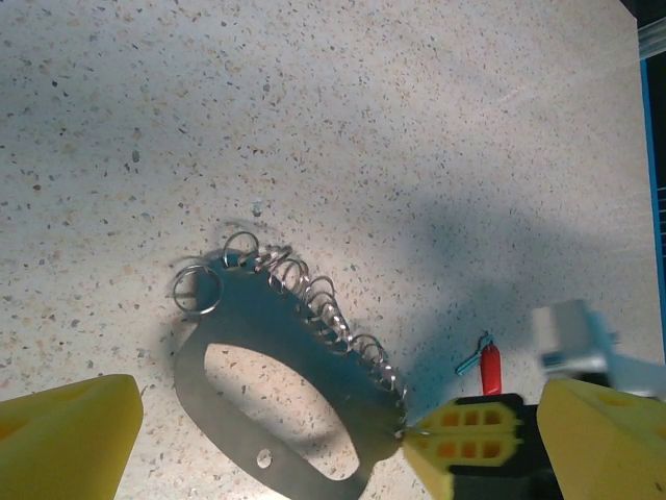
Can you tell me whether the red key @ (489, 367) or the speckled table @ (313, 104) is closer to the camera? the speckled table
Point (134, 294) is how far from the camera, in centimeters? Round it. 18 cm
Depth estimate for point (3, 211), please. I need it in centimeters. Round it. 16 cm
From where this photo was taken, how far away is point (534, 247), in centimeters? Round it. 39 cm
